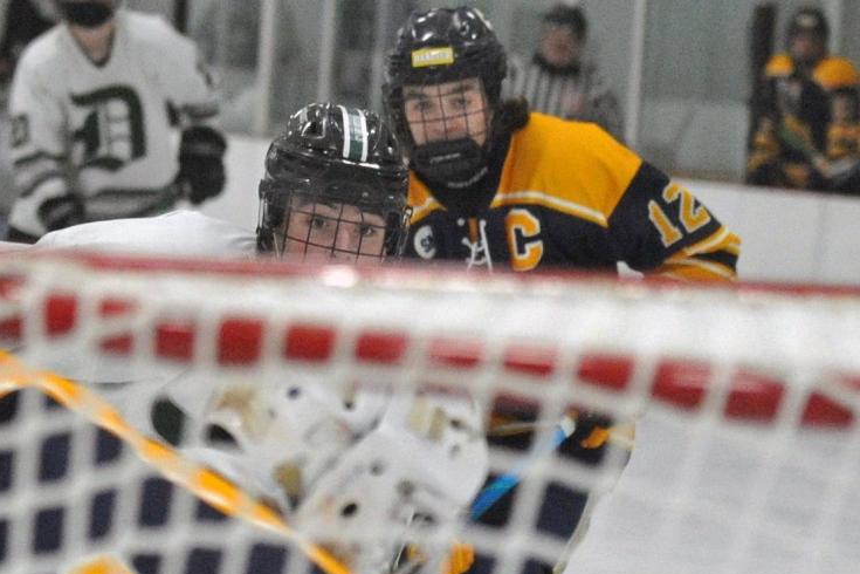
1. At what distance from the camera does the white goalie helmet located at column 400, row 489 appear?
~12 feet
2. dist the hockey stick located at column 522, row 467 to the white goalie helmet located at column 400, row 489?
~4 feet
